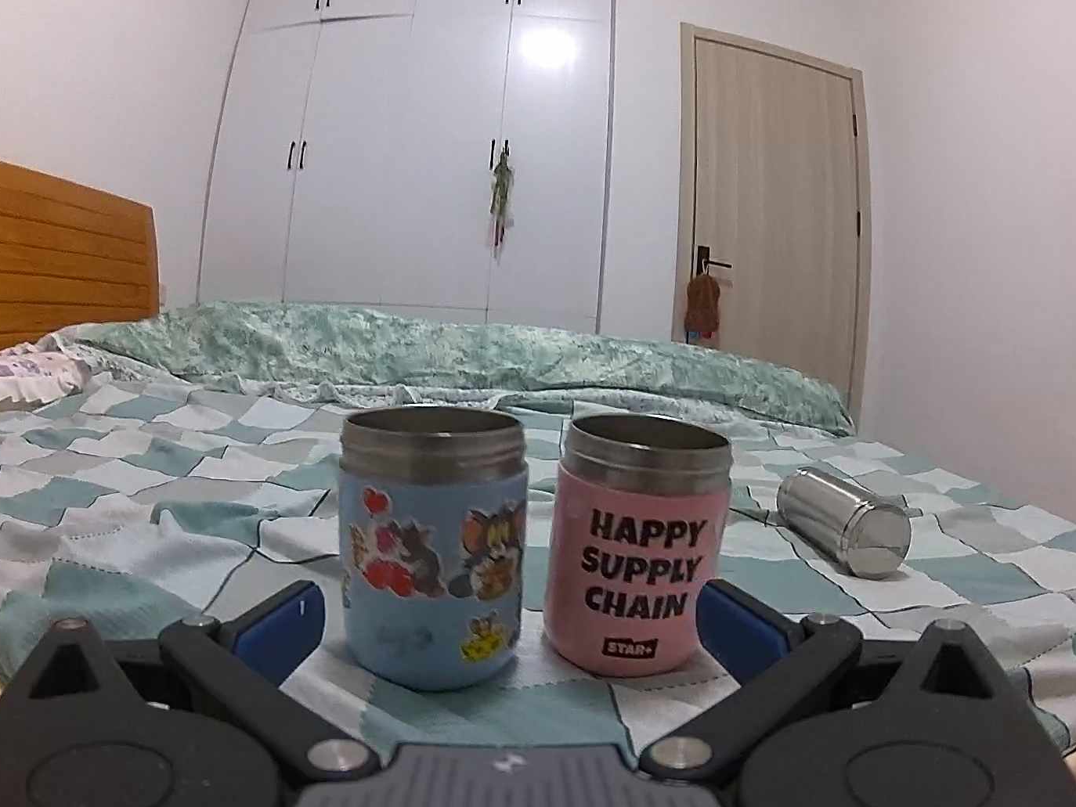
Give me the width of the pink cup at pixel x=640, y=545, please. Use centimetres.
7.6
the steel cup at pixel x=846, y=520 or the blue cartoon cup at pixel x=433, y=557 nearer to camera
blue cartoon cup
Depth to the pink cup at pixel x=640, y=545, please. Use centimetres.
23.3
